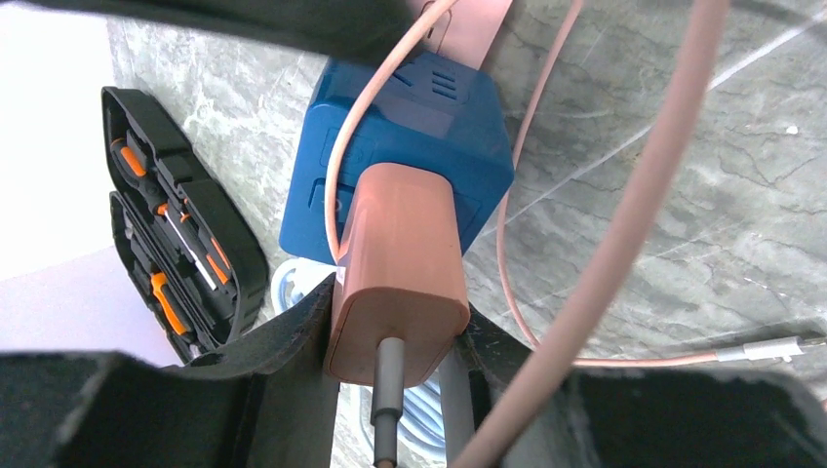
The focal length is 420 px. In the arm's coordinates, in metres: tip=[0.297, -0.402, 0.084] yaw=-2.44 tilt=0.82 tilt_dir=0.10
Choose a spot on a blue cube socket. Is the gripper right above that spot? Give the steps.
Blue cube socket: at (432, 127)
Where the gripper would land: (498, 225)
Gap right in the picture ~ 0.014 m (as if seen from straight overhead; perspective puts the point's pixel left of the landing spot)
Gap up in the picture ~ 0.057 m
Picture right, in the arm's axes = (cos(yaw), sin(yaw)) = (cos(-2.44), sin(-2.44)) = (-0.764, -0.645)
Picture up, in the arm's axes = (-sin(yaw), cos(yaw)) = (0.645, -0.764)
Move = gap right * picture right + gap up * picture up = 0.014 * (-0.764, -0.645) + 0.057 * (0.645, -0.764) = (0.026, -0.053) m
New position = tip + move = (0.297, -0.402) + (0.026, -0.053) = (0.323, -0.455) m
Length of the move = sqrt(0.026**2 + (-0.053)**2) = 0.059 m
Lined up (within 0.02 m)? 0.059 >= 0.02, so no
